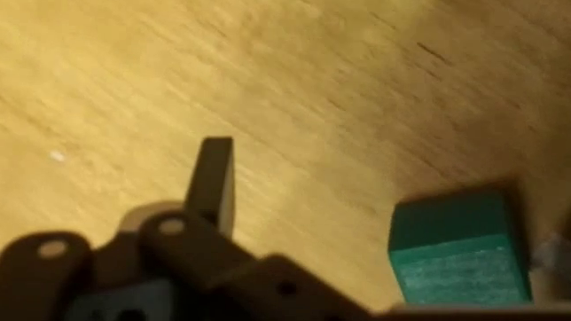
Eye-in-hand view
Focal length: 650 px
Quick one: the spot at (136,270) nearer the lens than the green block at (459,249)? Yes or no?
Yes.
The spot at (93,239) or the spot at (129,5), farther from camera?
The spot at (93,239).
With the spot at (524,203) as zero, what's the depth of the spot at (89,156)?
37 mm.
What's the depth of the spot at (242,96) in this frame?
233 mm.
